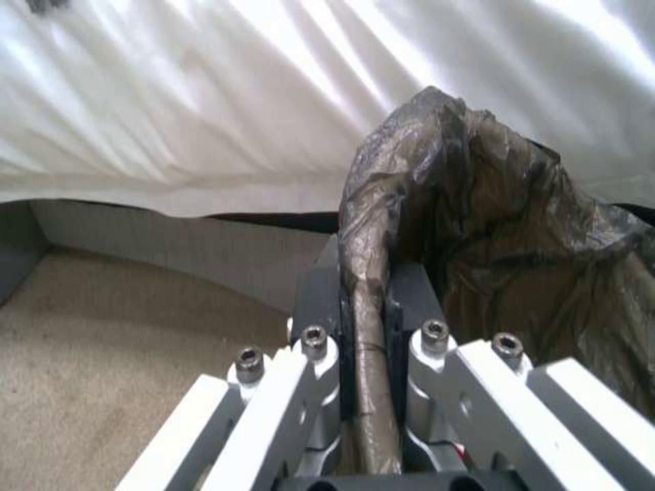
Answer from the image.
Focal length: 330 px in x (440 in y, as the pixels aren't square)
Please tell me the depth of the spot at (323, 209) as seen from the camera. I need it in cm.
36.5 centimeters.
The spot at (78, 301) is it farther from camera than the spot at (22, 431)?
Yes.
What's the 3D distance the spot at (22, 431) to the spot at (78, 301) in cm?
19.2 centimeters.
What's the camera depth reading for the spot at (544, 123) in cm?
29.7 centimeters.
